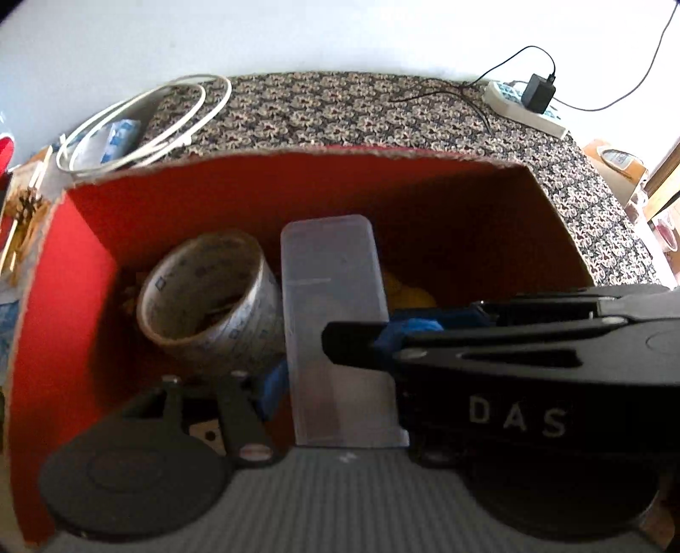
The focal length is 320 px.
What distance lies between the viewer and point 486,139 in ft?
1.343

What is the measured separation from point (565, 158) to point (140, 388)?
0.667 meters

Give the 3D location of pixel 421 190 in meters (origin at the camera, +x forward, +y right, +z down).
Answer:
(0.186, 0.044, -0.057)

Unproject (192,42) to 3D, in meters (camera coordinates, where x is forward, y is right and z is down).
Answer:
(0.348, -0.253, -0.382)

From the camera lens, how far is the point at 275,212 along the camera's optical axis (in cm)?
18.2

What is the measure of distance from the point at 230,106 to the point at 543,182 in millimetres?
459

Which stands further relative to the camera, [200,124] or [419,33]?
[419,33]

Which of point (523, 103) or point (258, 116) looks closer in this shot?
point (258, 116)

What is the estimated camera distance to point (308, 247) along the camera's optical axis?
163 millimetres

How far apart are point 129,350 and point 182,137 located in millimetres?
252

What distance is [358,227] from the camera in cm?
16.5

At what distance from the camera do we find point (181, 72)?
0.387m

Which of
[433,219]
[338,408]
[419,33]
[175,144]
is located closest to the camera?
[338,408]

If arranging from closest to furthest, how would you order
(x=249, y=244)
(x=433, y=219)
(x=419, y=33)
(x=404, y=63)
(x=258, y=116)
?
(x=249, y=244)
(x=433, y=219)
(x=258, y=116)
(x=419, y=33)
(x=404, y=63)

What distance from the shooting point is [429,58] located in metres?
0.462

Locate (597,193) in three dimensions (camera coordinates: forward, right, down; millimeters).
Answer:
(405, 425, -153)

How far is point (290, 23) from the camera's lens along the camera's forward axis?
1.213 ft

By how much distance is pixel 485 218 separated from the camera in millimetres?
219

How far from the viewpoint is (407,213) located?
8.03 inches

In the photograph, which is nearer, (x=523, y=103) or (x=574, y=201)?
(x=574, y=201)

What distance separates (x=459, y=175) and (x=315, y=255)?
0.329 feet

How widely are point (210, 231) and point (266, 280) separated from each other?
0.058 metres

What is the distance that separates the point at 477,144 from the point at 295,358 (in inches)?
15.80
